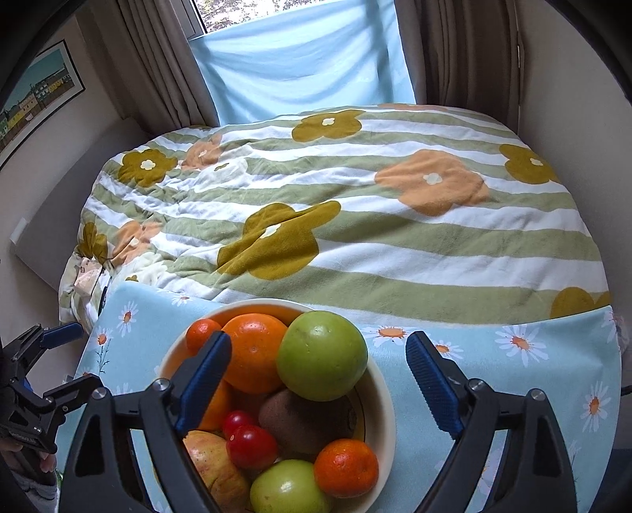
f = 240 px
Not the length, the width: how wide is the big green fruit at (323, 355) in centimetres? 4.8
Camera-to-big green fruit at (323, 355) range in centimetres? 11.8
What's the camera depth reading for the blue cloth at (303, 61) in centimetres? 90.0
